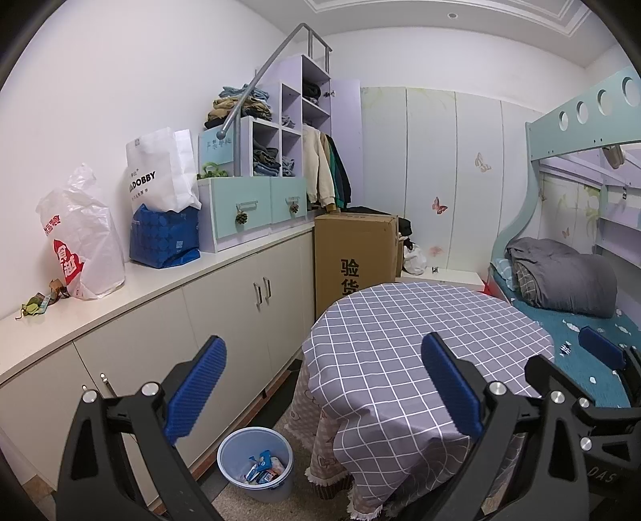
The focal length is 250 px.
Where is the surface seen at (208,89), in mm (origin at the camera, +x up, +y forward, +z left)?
(1000, 994, 630)

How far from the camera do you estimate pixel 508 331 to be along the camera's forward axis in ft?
1.465

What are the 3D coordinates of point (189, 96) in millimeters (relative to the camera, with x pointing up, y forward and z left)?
(890, 902, 686)

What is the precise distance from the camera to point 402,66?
141.7 centimetres

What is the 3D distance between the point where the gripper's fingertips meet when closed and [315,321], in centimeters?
152.0

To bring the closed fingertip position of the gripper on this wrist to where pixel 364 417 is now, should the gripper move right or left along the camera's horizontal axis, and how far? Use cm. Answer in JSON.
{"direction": "right", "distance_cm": 6.2}

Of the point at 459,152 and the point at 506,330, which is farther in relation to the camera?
the point at 459,152

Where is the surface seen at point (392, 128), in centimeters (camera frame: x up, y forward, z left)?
(109.9, 164.0, -54.9)

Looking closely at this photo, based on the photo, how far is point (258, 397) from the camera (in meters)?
1.081

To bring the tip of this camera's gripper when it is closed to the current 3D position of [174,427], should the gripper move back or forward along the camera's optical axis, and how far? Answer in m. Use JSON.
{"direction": "back", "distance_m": 0.073}

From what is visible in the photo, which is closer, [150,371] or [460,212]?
[150,371]

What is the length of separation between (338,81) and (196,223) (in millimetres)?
1653

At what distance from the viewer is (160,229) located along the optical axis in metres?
0.700

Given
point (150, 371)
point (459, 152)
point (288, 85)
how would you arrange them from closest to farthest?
point (150, 371)
point (288, 85)
point (459, 152)

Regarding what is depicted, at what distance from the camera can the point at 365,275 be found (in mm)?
1352

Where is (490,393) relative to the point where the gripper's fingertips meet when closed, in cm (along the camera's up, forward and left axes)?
(-0.7, -7.0, -5.7)

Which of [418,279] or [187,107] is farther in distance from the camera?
[418,279]

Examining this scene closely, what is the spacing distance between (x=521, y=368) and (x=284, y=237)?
1056mm

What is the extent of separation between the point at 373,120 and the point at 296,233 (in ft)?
3.941

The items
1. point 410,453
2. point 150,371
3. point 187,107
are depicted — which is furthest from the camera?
point 187,107

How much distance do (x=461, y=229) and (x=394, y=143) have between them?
85.0 cm

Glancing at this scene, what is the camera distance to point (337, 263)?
1392 mm

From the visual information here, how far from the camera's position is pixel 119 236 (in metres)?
0.768

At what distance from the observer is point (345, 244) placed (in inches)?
52.80

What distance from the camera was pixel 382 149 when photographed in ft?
5.659

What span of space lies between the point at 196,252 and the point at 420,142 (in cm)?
170.2

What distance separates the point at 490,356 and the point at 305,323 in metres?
1.198
